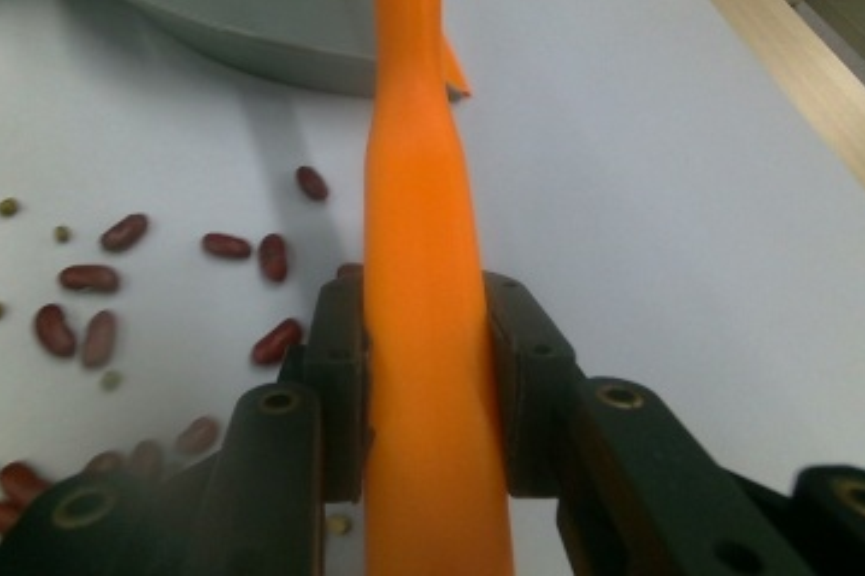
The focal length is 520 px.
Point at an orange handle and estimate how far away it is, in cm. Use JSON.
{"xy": [434, 473], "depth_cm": 7.6}
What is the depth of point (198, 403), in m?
0.141
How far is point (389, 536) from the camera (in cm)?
7.5
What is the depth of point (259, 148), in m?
0.186
